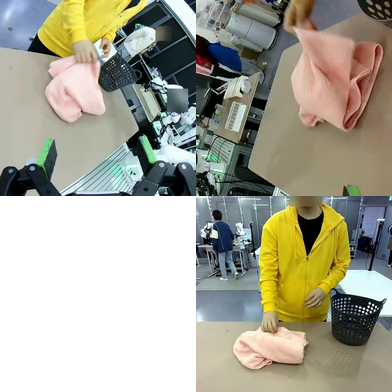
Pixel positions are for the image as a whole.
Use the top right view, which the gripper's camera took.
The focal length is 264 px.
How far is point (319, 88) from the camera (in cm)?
66.1
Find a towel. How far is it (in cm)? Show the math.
Position in the image: (334, 81)
Endpoints: (328, 121), (340, 35)
Apparent size = sqrt((340 - 328)^2 + (121 - 35)^2) = 87 px
Real size ≈ 21.8 cm
Depth = focal length * real size / apparent size = 264 * 21.8 / 87 = 66.2 cm
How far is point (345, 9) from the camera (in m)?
2.529
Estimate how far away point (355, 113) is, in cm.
62.3
